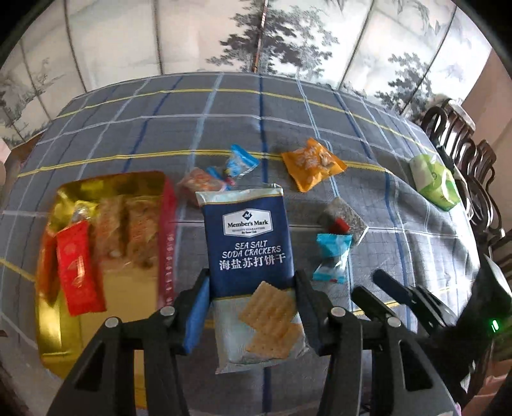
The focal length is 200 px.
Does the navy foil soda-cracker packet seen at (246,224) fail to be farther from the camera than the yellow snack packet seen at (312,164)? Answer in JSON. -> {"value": "yes"}
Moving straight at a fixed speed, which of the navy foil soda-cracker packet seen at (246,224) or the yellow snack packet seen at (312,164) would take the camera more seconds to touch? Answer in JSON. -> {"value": "the yellow snack packet"}
